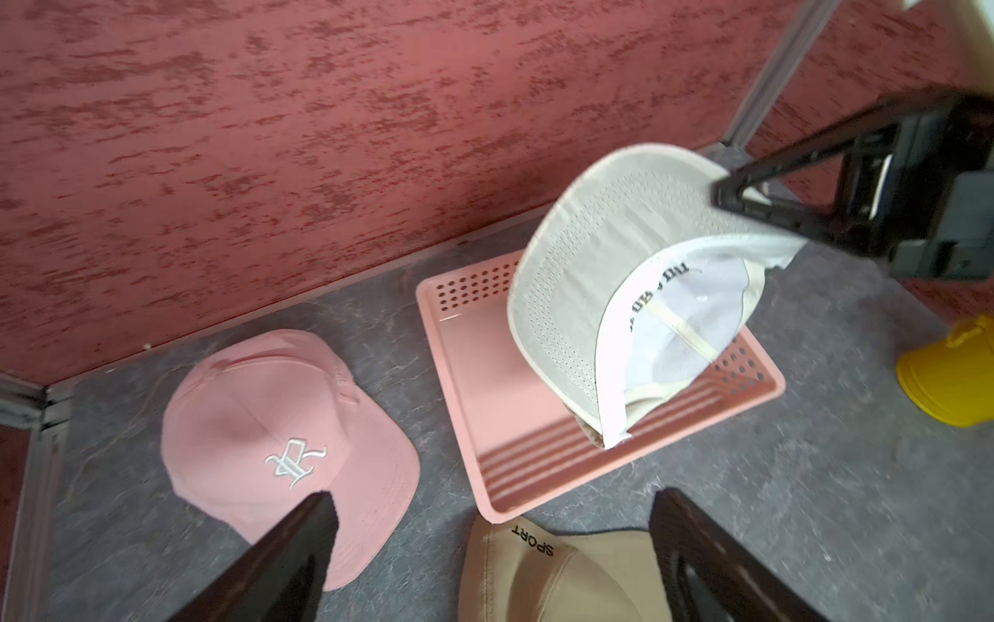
**Question:** Euclidean distance to the gripper's fingertips: which is smaller, that of the white cap at pixel x=618, y=301 or that of the pink basket at pixel x=500, y=511? Name the object.
**Answer:** The white cap

**Question:** Direction check: does moving the pink cap at pixel x=280, y=420 to the pink basket at pixel x=500, y=511 mean going left or right in the image?
**Answer:** Right

**Question:** To reach the pink cap at pixel x=280, y=420, which vertical direction in the picture must the white cap at pixel x=618, y=301 travel?
**Answer:** Down

